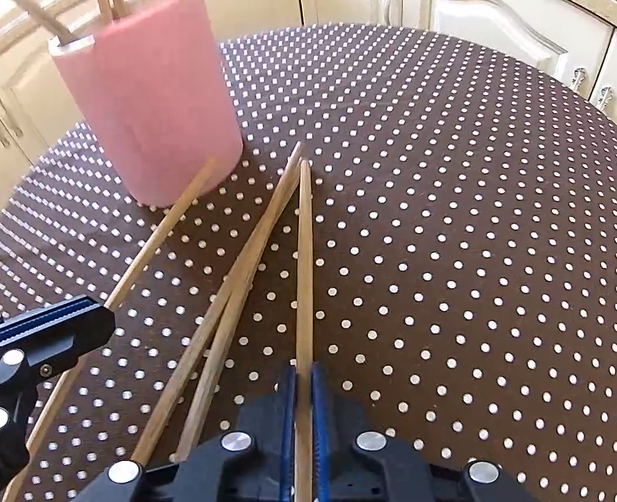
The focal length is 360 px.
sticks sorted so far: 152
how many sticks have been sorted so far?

152 sticks

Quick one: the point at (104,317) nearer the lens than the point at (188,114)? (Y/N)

Y

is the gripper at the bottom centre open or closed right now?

Closed on a stick

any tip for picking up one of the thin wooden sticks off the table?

Pinch it lightly near the middle so it doesn't roll or tip.

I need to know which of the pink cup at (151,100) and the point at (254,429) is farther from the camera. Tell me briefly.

I think the pink cup at (151,100).

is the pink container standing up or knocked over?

It's standing upright on the table.

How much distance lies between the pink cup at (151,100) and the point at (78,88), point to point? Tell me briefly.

It's about 35 mm.

